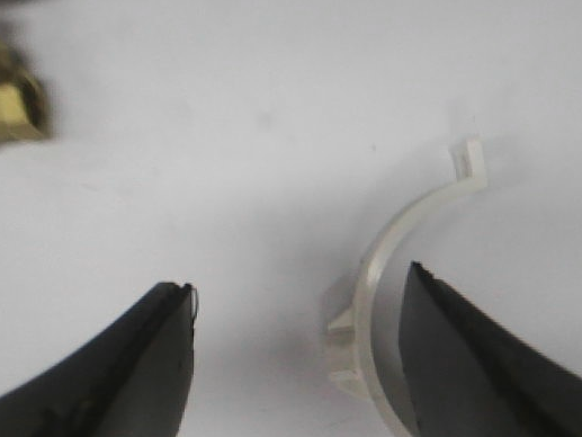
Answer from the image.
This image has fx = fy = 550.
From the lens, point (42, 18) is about 9 in away.
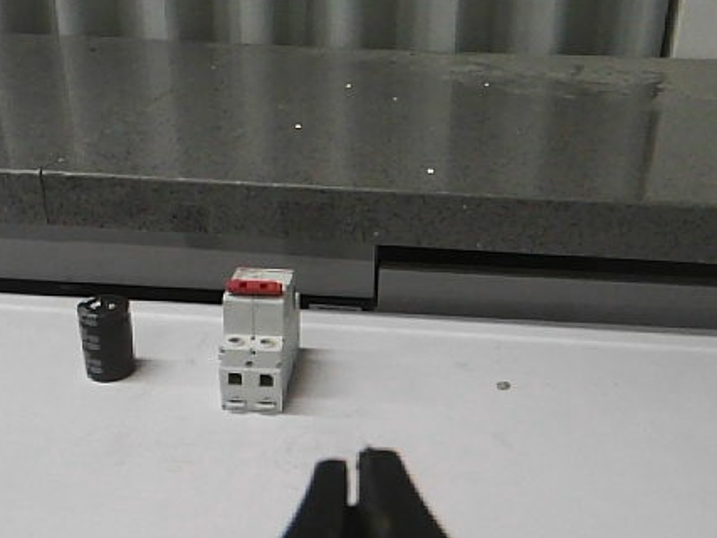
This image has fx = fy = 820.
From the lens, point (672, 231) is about 21 in away.
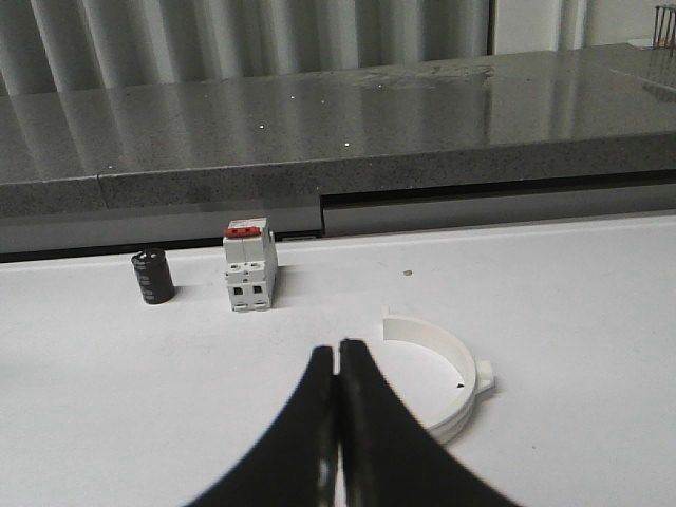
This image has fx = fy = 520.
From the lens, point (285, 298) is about 19 in away.
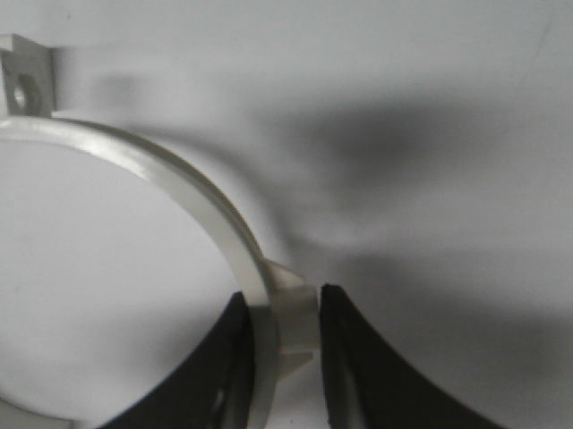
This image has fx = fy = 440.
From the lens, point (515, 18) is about 6 in away.
